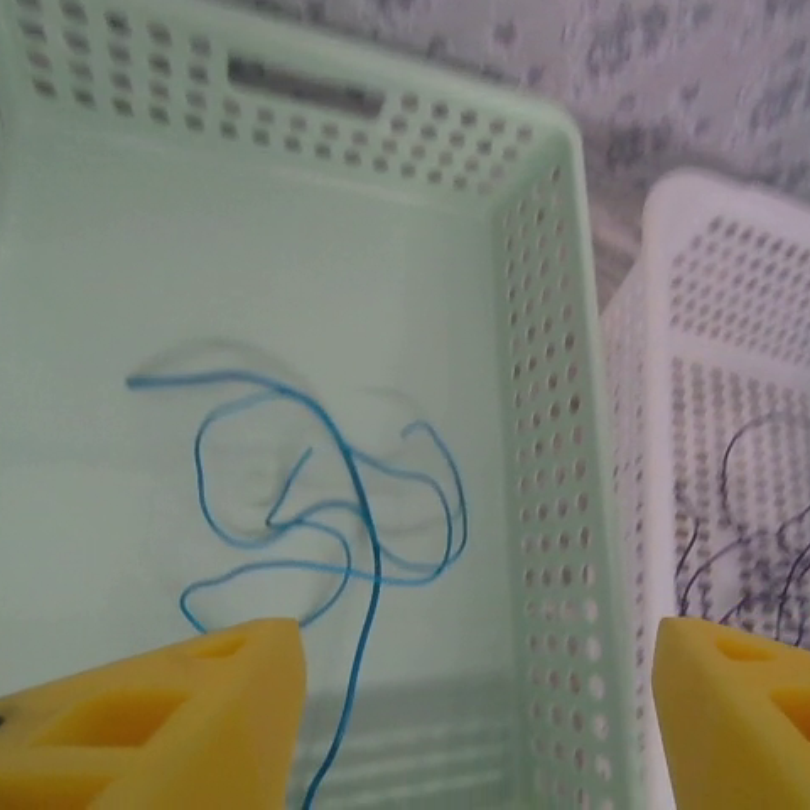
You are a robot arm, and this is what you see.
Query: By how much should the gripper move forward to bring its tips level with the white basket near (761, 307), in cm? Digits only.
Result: 31.1
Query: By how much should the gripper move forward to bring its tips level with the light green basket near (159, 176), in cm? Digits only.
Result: 25.3
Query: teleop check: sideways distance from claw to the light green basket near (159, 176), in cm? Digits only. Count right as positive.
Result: -14.9
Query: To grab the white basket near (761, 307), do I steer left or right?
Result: right
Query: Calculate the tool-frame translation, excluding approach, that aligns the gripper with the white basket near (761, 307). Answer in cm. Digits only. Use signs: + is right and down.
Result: 16.9, 4.4
